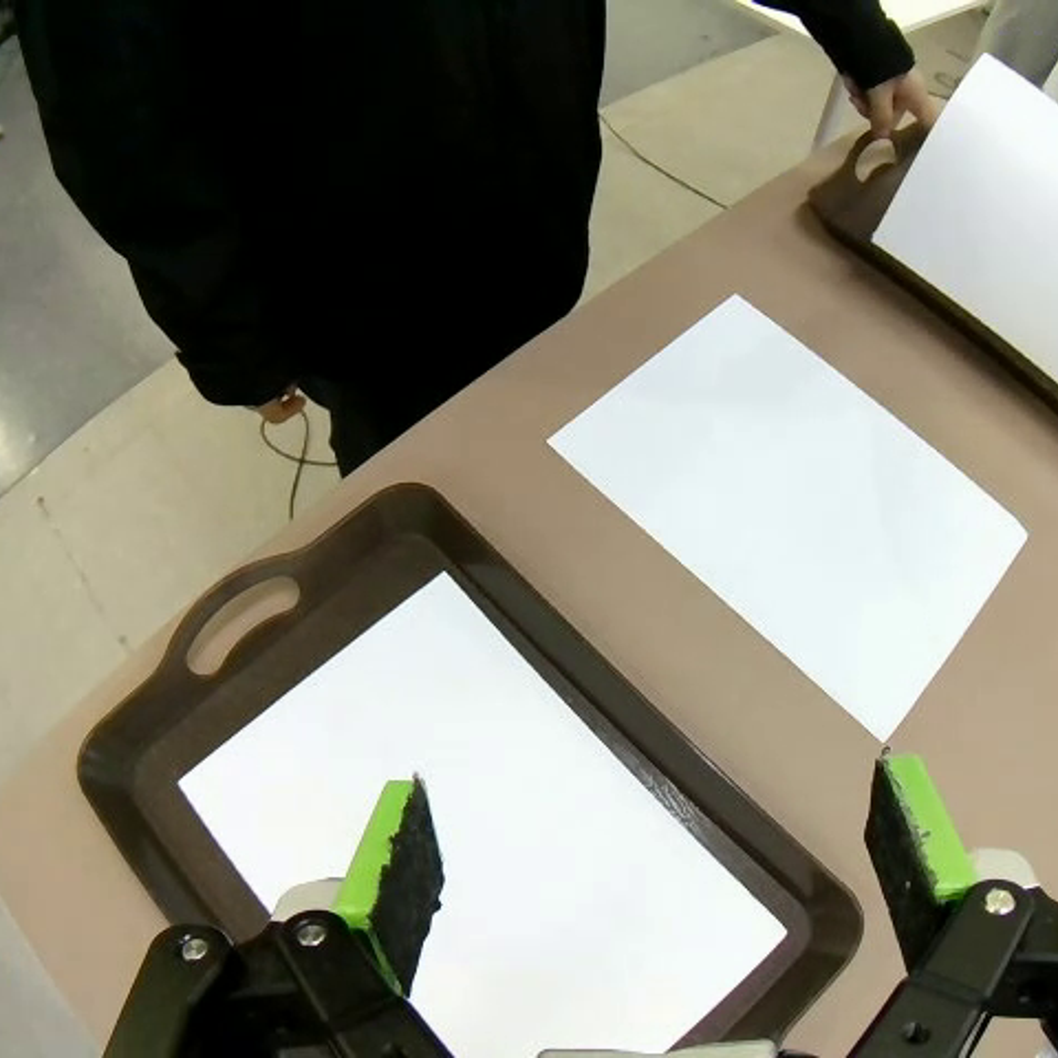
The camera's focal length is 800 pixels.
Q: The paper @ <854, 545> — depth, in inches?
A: 20.7 inches
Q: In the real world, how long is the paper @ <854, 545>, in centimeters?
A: 29.5 centimeters
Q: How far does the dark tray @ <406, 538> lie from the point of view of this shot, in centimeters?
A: 49.1 centimeters
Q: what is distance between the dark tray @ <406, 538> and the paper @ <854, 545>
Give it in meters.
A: 0.297 meters
